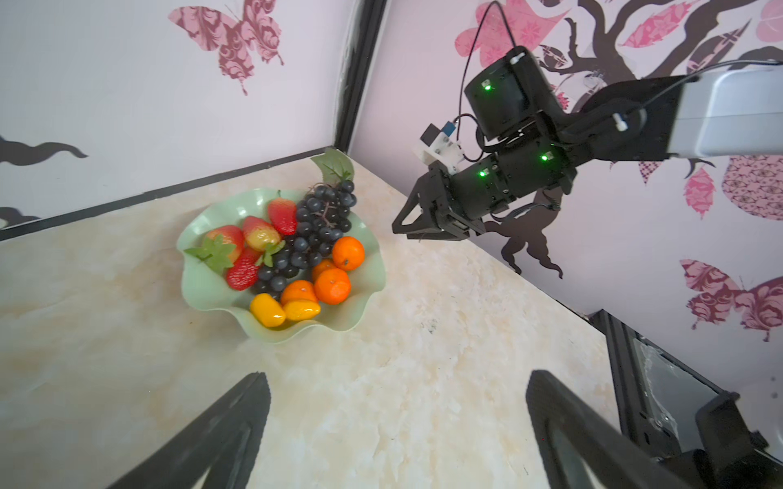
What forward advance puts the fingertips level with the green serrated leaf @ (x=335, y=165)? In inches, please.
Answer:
Approx. 13.6 in.
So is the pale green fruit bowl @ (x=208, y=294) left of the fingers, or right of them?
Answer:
Left.
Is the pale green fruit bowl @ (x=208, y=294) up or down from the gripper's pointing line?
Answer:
Down.
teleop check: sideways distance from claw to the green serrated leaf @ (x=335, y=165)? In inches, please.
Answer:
3.3 in to the left.
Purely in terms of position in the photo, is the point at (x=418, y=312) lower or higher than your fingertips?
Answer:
Higher.
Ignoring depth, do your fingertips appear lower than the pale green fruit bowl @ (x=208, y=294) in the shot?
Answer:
Yes.
